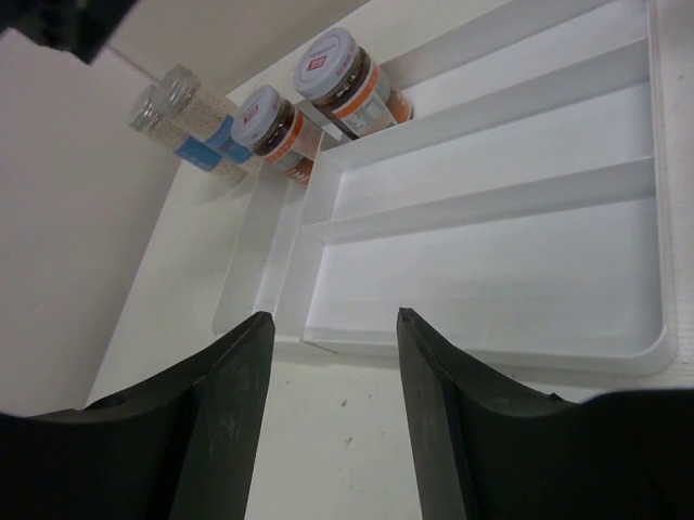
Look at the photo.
[request] Tell me if pixel (598, 180) is farther away than pixel (165, 486). Reply YES or NO.
[reply] YES
[request] Is the camera more than 0.18 m away from pixel (372, 194)? Reply YES or NO.
[reply] YES
[request] What's the spatial distance between pixel (598, 180) and pixel (14, 239)?
[reply] 0.779 m
[request] I'd like the distance from the camera to pixel (115, 380).
[reply] 0.613 m
[request] Can you tell me whether pixel (14, 239) or pixel (235, 459) is closer to the camera?
[reply] Pixel (235, 459)
[request] Quick check: how far is pixel (210, 143) from pixel (115, 380)?
[reply] 0.379 m
[request] From where this photo was taken, how far away is pixel (210, 143)?
[reply] 0.484 m
[request] Distance, pixel (372, 194) to pixel (235, 459)?
[reply] 0.309 m
